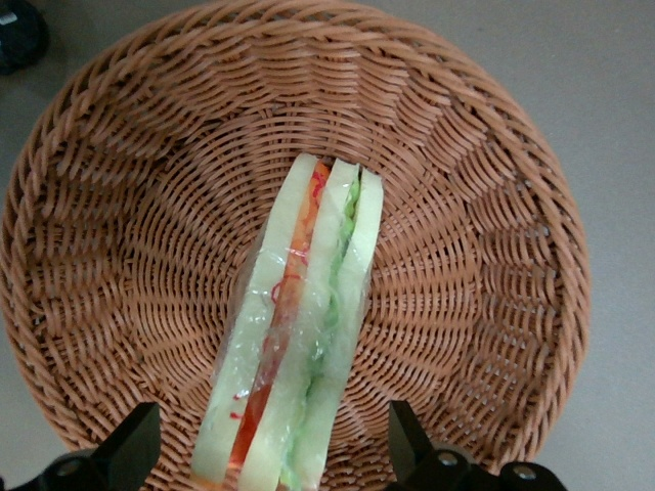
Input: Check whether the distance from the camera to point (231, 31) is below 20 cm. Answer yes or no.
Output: yes
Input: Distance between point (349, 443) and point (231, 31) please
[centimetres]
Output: 23.3 cm
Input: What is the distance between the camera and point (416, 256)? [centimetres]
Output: 22.8 cm
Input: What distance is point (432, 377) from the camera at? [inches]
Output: 9.2 in
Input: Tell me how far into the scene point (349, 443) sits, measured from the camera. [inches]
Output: 9.6 in
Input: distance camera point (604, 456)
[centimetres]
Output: 26.0 cm
